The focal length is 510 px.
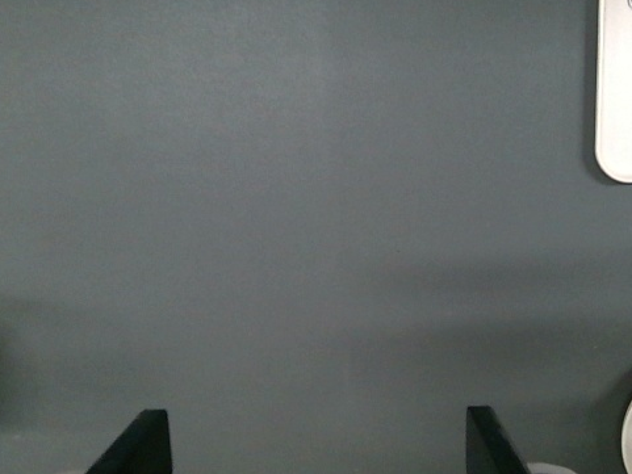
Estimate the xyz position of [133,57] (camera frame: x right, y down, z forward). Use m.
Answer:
(-0.176, -0.175, 0.509)

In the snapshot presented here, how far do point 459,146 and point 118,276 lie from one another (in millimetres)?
376

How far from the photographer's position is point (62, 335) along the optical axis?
1.869 ft

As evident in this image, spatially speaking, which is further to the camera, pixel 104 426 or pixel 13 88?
pixel 104 426

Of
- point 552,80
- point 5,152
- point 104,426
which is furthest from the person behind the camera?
point 104,426

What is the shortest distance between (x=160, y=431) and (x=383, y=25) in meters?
0.432

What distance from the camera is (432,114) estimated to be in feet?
1.601

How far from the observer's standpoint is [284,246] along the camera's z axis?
1.726 feet

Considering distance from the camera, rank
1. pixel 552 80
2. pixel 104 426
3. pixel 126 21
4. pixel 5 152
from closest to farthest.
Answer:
1. pixel 552 80
2. pixel 126 21
3. pixel 5 152
4. pixel 104 426

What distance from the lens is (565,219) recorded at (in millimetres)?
491

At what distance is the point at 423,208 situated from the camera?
0.504 meters

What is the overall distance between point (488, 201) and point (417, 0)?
0.663ft

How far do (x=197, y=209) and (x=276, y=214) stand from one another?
0.266 ft

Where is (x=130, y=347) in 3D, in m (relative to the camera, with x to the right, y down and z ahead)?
(-0.200, 0.120, 0.564)

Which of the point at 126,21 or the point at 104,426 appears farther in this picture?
the point at 104,426

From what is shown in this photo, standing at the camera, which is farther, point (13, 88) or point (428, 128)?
point (13, 88)

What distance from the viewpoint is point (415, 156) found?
0.496 m

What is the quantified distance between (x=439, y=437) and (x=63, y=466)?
0.432m

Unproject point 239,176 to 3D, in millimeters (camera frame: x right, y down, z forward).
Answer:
(-75, -60, 518)

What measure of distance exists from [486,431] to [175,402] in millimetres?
503

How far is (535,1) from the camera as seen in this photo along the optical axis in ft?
1.514

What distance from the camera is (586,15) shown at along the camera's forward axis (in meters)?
0.459

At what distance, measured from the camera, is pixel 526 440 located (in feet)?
1.759
